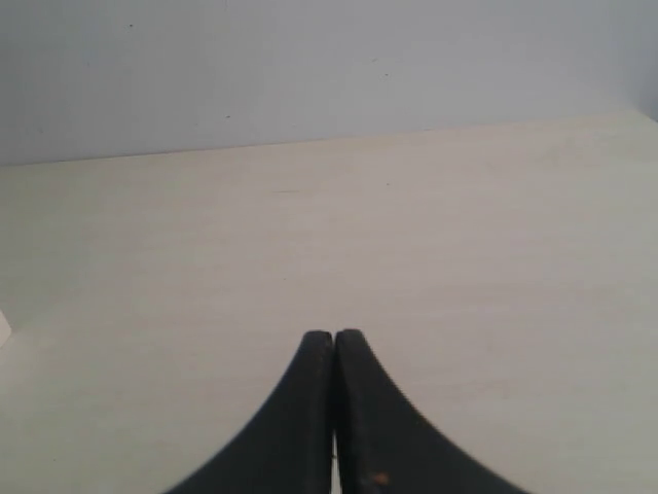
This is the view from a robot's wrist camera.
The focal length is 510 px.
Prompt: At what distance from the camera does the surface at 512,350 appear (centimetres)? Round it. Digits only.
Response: 36

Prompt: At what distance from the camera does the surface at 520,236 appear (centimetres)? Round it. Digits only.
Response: 48

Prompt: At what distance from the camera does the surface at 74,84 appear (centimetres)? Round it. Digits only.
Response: 65

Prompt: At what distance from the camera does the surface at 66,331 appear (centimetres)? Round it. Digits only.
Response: 41

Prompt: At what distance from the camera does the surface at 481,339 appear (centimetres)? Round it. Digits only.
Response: 37

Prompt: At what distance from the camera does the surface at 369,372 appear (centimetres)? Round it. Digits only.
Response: 9

